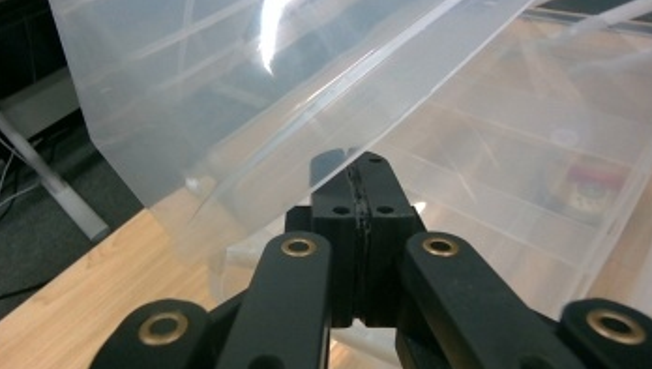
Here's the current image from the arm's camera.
farther from camera: the surface at (64, 152) than the surface at (313, 255)?
1. No 2. Yes
2. Yes
The surface at (51, 70): less than 240 cm from camera?
1. Yes 2. No
1. Yes
Depth difference? the surface at (57, 313) vs. the surface at (373, 255).
1. 38.8 cm 2. 92.3 cm 3. 25.2 cm 4. 59.9 cm
3. 25.2 cm
Less than 60 cm between the lens and the surface at (150, 265)?
1. Yes 2. No
1. Yes
Give me the depth of the surface at (98, 203).
1. 275.0 cm 2. 74.1 cm 3. 142.8 cm
3. 142.8 cm
